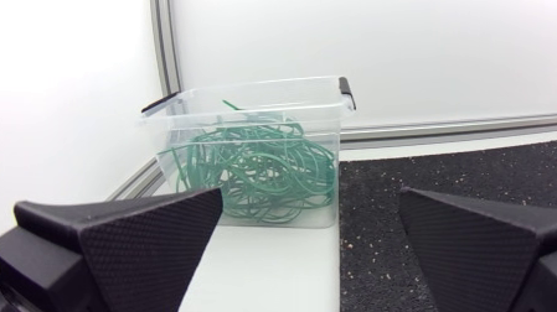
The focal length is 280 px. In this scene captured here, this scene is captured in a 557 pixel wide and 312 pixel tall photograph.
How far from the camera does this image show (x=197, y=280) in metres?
0.307

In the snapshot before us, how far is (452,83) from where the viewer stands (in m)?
0.532

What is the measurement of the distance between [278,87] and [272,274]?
11.75 inches

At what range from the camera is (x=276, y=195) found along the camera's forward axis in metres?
0.356

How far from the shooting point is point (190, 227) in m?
0.086

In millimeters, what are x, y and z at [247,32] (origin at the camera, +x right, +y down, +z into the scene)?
(-73, -267, 571)

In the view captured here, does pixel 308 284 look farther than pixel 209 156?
No

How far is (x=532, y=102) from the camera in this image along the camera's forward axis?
496 millimetres

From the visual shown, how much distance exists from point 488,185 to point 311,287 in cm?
31.5

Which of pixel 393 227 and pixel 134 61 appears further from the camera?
pixel 134 61

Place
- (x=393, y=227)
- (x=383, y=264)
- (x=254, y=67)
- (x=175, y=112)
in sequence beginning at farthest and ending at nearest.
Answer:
(x=254, y=67)
(x=175, y=112)
(x=393, y=227)
(x=383, y=264)

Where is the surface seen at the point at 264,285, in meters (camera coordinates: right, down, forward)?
(-0.018, 0.146, 0.294)

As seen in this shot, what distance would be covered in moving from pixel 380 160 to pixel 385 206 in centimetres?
14.6

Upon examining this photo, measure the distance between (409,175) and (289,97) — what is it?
0.799 feet

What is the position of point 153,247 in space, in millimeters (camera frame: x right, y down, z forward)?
(-34, 25, 67)

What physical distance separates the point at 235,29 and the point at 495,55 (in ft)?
2.007

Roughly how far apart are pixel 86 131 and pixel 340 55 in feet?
1.691

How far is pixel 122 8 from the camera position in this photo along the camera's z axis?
441mm

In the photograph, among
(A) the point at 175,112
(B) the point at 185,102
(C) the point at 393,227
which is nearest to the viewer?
(C) the point at 393,227

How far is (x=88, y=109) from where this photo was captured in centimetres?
39.2

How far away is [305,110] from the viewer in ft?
0.929

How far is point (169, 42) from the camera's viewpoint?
1.862 ft

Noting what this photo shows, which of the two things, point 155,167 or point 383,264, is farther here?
point 155,167
